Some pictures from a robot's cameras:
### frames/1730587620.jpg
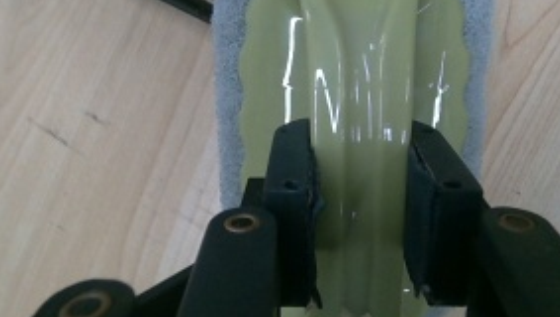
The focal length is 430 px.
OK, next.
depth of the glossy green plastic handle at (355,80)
Roughly 86 mm.
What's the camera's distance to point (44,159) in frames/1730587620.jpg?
245 mm from the camera.
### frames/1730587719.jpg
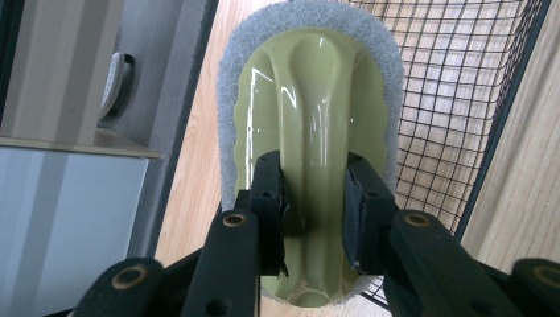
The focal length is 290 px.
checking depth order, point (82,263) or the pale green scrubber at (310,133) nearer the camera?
The pale green scrubber at (310,133) is nearer.
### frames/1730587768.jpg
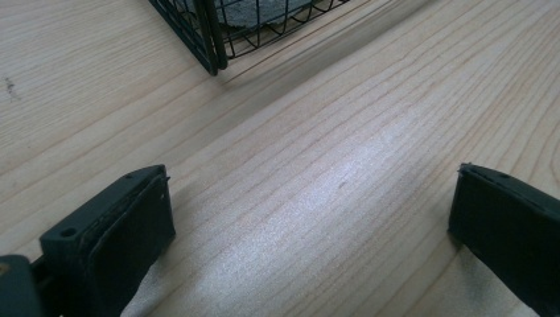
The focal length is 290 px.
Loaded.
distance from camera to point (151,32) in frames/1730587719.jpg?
Approximately 1661 mm.
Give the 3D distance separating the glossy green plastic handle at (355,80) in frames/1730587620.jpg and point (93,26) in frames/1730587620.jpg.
approx 191 mm
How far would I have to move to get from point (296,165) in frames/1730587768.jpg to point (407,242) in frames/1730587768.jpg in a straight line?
Best guess: 46 mm.
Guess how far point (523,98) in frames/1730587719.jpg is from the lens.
Somewhere near 211 mm.
